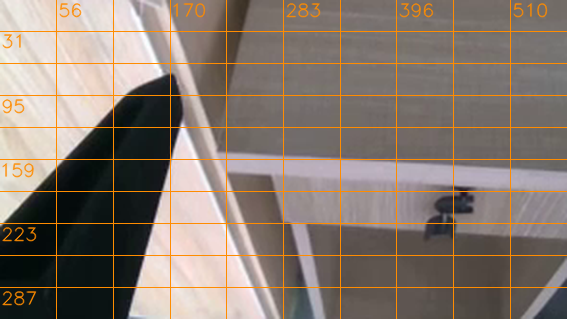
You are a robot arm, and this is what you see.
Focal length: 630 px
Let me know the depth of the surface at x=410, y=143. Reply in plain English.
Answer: I'd estimate 43.0 centimeters.
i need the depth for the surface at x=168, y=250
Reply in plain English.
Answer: Its depth is about 76.3 centimeters.
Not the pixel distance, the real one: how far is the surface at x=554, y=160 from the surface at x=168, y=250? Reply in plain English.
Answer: Estimated: 48.2 centimeters.
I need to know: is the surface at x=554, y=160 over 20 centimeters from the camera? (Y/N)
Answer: Y
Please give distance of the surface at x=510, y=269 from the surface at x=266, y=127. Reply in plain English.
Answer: Roughly 59.0 centimeters.
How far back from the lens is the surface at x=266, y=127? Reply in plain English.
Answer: Looks like 45.1 centimeters.
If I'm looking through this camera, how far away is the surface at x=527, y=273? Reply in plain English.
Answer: 79.2 centimeters.
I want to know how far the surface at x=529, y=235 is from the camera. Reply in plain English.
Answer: Approximately 54.2 centimeters.
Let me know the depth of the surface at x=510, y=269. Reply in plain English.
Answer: About 89.6 centimeters from the camera.
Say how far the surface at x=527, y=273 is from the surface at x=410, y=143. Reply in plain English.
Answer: Roughly 45.5 centimeters in a straight line.
